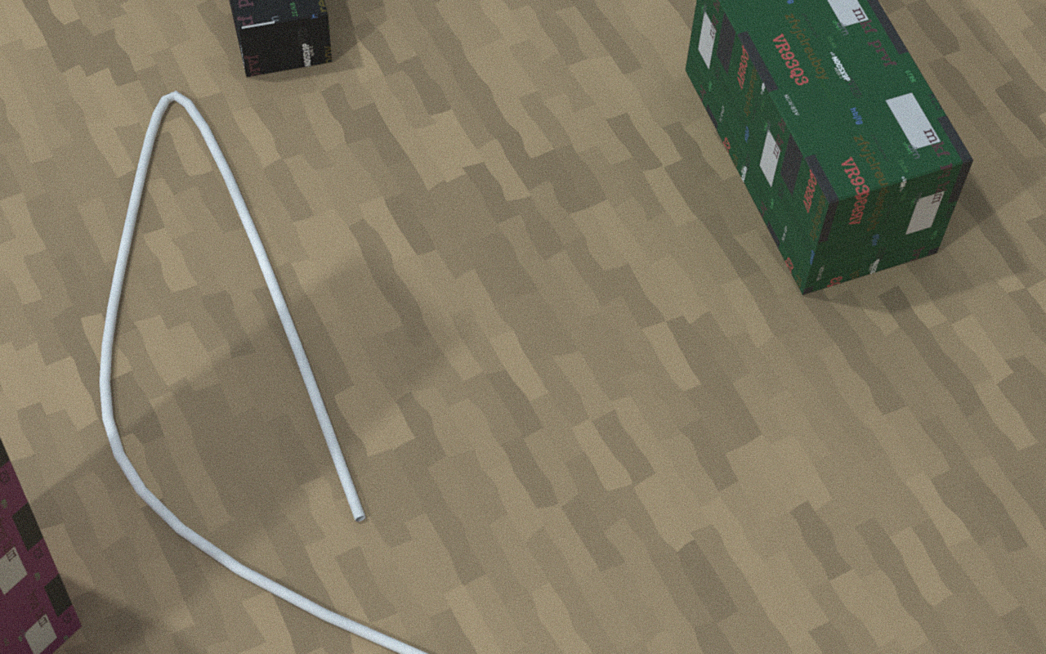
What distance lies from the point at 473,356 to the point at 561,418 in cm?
5.0

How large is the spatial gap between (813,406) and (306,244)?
242 millimetres

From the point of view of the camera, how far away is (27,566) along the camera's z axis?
721 millimetres

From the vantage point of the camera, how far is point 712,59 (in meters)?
0.91

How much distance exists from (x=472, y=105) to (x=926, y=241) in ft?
0.73

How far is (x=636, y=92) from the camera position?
941 millimetres

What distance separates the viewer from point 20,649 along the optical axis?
2.489 feet

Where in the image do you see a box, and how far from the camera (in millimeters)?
(829,132), 839 millimeters

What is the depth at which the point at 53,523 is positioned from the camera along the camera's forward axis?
815mm

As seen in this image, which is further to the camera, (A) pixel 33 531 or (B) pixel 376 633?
(B) pixel 376 633

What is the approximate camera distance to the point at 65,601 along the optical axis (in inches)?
30.10

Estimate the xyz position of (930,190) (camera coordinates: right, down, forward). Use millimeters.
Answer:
(177, -59, 843)

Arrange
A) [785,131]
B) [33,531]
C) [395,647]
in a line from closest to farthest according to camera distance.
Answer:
[33,531] < [395,647] < [785,131]

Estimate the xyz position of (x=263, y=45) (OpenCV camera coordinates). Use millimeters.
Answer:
(-123, -134, 920)

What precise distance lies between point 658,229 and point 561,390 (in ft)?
0.32

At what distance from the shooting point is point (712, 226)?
35.52 inches

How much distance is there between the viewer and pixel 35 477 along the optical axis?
0.82 metres

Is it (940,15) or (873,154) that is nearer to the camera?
(873,154)
